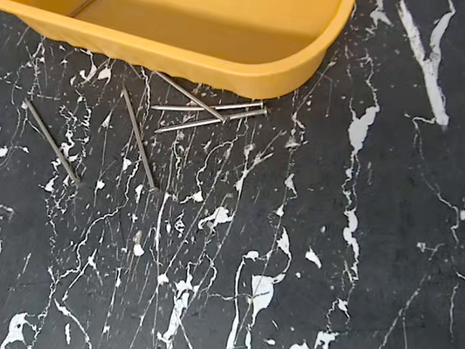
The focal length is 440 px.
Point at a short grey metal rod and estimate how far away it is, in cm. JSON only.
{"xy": [38, 121], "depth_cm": 31.1}
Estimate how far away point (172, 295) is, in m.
0.267
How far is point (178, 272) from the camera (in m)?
0.270
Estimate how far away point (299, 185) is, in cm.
26.7
